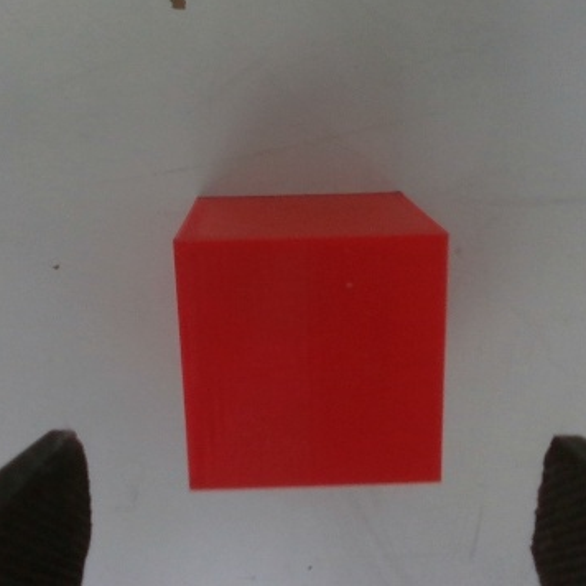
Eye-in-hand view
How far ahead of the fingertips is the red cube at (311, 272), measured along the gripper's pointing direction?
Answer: 1.7 centimetres
